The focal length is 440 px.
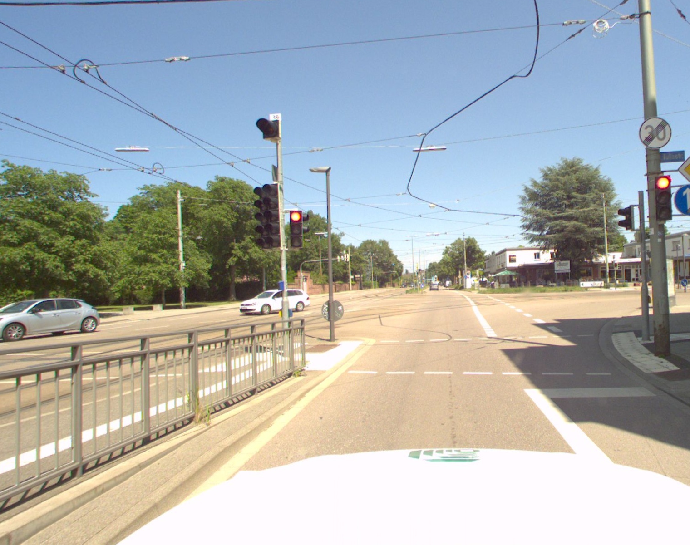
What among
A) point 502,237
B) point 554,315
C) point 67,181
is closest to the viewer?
point 554,315

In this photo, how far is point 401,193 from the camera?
66.1 feet

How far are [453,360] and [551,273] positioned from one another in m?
62.6

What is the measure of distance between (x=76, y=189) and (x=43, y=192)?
196 centimetres

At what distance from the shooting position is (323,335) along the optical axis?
558 inches

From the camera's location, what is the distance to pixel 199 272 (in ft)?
142

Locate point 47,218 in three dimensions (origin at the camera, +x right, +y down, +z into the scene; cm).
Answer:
(-1642, -299, 2968)

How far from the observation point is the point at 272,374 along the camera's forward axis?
6.85 meters

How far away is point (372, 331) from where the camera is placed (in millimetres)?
14531

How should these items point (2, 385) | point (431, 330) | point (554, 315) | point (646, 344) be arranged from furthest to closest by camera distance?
point (554, 315) → point (431, 330) → point (646, 344) → point (2, 385)

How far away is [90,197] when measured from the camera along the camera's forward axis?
3358 centimetres

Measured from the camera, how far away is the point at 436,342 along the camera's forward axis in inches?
430

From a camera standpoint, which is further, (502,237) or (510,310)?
(502,237)

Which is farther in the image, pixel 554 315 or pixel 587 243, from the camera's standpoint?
pixel 587 243

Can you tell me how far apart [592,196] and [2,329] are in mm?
58027

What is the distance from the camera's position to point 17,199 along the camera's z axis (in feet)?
96.8

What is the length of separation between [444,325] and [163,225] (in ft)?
111

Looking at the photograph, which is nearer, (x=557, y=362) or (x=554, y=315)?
(x=557, y=362)

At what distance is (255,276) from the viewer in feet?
203

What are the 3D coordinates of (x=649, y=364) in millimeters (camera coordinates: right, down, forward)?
(5285, 1592, 6699)

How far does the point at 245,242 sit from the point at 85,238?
20.6m

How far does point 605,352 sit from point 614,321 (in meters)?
6.45

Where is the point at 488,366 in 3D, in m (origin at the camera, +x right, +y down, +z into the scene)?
(2.64, 1.70, 7.62)
